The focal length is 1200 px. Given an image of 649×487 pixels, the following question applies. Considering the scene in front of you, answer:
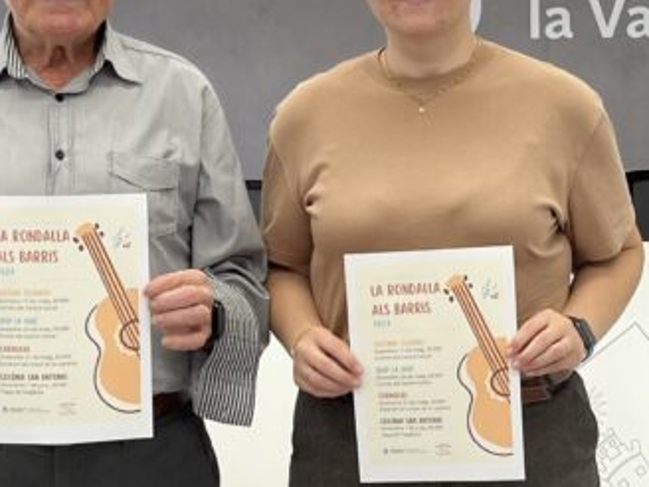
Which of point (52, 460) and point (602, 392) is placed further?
point (602, 392)

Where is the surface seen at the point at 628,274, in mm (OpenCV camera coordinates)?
(406, 40, 1637)

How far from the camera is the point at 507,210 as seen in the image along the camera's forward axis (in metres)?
1.49

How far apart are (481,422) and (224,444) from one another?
2.17 m

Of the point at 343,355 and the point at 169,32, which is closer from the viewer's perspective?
the point at 343,355

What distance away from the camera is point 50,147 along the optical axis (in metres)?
1.56

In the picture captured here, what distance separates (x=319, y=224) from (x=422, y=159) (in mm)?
153

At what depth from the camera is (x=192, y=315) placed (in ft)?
4.83

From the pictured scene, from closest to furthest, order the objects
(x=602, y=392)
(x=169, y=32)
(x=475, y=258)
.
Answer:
(x=475, y=258) → (x=602, y=392) → (x=169, y=32)

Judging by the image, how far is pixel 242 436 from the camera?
11.7 ft

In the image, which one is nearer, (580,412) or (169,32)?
(580,412)

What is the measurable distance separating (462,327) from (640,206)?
324 centimetres

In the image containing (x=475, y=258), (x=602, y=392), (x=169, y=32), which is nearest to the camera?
(x=475, y=258)

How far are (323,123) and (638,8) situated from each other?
4.51 m

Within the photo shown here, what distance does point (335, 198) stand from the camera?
1516 millimetres

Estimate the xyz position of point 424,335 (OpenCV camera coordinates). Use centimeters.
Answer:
(12, 11, 150)

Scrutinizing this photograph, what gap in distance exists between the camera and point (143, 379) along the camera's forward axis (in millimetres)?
1489

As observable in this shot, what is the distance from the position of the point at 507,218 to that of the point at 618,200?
19 cm

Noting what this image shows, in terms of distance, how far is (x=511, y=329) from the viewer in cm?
149

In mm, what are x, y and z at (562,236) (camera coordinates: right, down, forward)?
(309, -10, 1584)

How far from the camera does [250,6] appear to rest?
18.4 ft

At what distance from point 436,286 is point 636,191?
3.28 meters

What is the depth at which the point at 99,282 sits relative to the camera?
1479 millimetres
